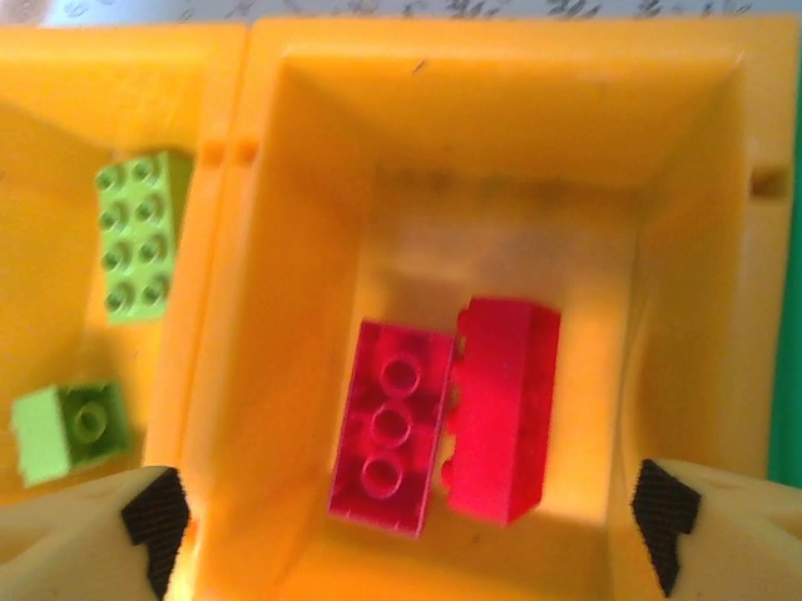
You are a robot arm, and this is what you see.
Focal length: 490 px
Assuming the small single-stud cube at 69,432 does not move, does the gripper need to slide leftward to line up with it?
Yes.
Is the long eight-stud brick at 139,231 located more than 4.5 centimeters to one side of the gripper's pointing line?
Yes.
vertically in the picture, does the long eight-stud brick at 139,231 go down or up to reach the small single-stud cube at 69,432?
down
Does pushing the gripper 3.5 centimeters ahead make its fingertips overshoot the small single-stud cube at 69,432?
No.
